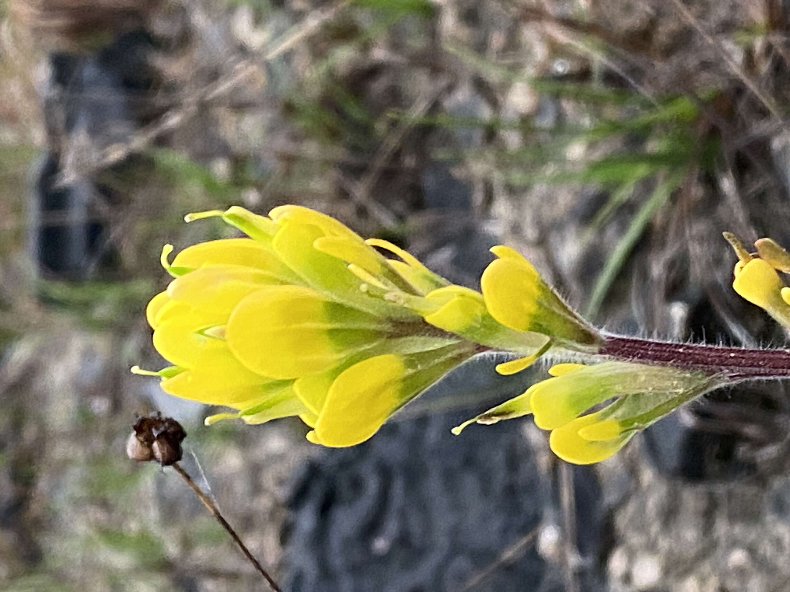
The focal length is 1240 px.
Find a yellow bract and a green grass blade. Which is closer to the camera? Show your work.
Yellow bract: pixel (593, 392), depth ~ 11.8 cm
Green grass blade: pixel (630, 241), depth ~ 19.8 cm
Comparison: 11.8 < 19.8
Answer: yellow bract
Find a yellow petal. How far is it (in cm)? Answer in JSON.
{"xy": [296, 331], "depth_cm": 11.4}
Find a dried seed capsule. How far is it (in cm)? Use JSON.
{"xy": [156, 439], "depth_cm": 14.0}
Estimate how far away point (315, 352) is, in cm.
11.5
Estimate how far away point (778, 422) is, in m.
0.185
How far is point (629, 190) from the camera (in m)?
0.208
